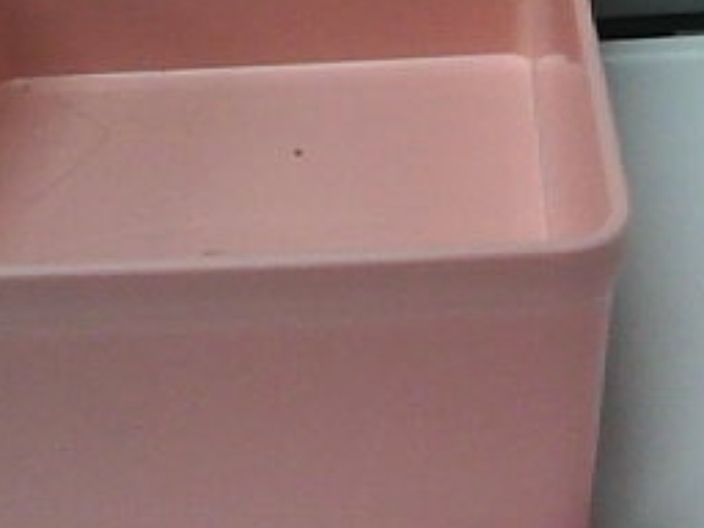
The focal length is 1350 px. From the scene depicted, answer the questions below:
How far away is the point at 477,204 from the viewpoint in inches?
18.23

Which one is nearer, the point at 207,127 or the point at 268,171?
the point at 268,171

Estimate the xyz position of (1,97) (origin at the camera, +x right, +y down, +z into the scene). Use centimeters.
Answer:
(-13.9, -6.5, 56.4)

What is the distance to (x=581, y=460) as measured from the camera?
0.926 ft

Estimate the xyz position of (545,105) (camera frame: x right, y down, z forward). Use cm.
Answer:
(6.8, -5.6, 47.9)

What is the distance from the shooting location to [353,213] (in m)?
0.465

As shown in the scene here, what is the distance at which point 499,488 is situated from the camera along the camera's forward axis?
28.5 centimetres

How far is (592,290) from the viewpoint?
0.831 ft

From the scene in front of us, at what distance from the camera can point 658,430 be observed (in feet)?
1.166

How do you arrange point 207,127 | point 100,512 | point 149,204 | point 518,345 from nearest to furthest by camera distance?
point 518,345, point 100,512, point 149,204, point 207,127

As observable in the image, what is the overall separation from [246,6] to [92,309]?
313mm

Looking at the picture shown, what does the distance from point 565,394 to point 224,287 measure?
0.071 m

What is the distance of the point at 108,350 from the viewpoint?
0.881 ft

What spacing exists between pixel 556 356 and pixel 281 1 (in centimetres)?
32.2

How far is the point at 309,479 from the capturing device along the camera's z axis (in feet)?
0.941

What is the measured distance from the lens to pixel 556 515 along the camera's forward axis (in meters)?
0.291

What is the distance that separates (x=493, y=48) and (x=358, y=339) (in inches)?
12.42

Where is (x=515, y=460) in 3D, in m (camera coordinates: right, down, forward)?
(0.034, 0.041, 0.281)

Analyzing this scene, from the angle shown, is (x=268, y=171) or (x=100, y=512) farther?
(x=268, y=171)

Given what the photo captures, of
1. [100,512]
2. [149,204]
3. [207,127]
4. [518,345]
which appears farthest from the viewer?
[207,127]

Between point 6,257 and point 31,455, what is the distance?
186 millimetres

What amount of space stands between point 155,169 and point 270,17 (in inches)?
3.61

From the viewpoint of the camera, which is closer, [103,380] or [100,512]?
[103,380]
